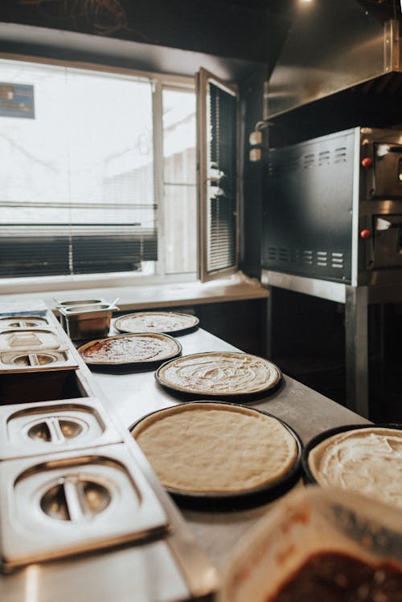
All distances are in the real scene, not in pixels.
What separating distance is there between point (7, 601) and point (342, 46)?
10.2 feet

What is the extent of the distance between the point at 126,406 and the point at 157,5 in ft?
10.0

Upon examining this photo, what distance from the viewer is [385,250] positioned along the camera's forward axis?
2.61m

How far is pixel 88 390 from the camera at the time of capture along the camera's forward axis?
51.7 inches

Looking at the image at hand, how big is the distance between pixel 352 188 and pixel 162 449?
6.55 feet

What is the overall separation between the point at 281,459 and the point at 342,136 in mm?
2147

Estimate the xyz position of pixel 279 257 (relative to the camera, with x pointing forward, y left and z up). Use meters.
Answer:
(3.40, -0.57, 0.32)

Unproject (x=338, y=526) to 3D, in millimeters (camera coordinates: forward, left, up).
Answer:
(621, -183, -299)

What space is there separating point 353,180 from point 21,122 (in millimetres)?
2307

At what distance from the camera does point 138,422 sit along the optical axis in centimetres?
124

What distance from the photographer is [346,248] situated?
2.66m

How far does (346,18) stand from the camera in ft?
8.97

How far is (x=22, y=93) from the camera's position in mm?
3314

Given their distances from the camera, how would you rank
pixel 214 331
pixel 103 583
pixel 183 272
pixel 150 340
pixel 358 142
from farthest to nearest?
pixel 183 272 → pixel 214 331 → pixel 358 142 → pixel 150 340 → pixel 103 583

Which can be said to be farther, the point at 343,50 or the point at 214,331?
the point at 214,331

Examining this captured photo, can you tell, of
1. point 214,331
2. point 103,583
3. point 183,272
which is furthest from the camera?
point 183,272

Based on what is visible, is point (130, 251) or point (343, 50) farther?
point (130, 251)

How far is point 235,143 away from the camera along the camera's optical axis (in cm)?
384

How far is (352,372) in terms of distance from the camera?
2.66m

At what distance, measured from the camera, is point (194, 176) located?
415 cm

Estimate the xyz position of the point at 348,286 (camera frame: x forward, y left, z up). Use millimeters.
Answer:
(2670, -843, 80)

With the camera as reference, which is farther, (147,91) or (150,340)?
(147,91)

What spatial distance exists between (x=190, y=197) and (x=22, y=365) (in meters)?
2.91
